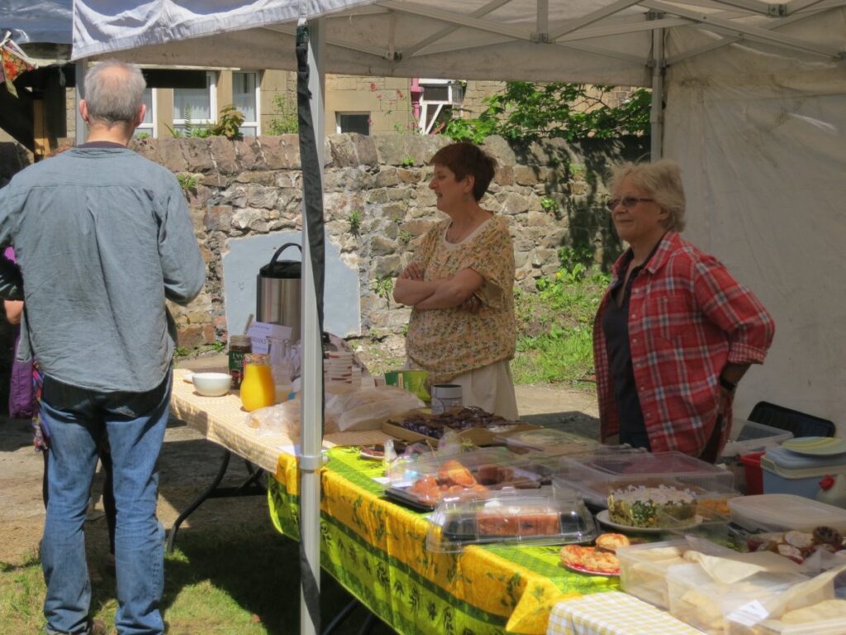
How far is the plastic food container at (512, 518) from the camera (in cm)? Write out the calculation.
Opposite edges: (429, 528), (592, 516)
Real span ≈ 35.1 cm
Span in the image = √((592 - 429)² + (528 - 516)²) = 163 px
Focal length ≈ 1050 px
Distance = focal length · real span / span in the image = 1050 · 35.1 / 163 = 226.1 cm
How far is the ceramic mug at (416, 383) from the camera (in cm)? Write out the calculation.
Opposite edges: (421, 370), (421, 400)
Real span ≈ 11.3 cm
Span in the image = 400 - 370 = 30 px
Distance = focal length · real span / span in the image = 1050 · 11.3 / 30 = 395.5 cm
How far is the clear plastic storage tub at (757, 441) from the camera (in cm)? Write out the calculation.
Opposite edges: (721, 453), (793, 435)
Real span ≈ 25.8 cm
Span in the image = √((793 - 721)² + (453 - 435)²) = 74 px
Distance = focal length · real span / span in the image = 1050 · 25.8 / 74 = 366.1 cm
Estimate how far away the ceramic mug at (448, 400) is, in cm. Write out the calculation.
Opposite edges: (430, 400), (462, 400)
Real span ≈ 10.8 cm
Span in the image = 462 - 430 = 32 px
Distance = focal length · real span / span in the image = 1050 · 10.8 / 32 = 354.4 cm
